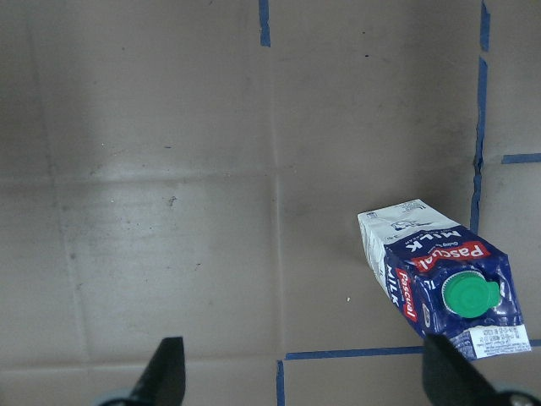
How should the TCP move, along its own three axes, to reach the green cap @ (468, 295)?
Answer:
0.126 m to the right, 0.020 m down and 0.115 m forward
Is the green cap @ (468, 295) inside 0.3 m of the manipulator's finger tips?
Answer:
Yes
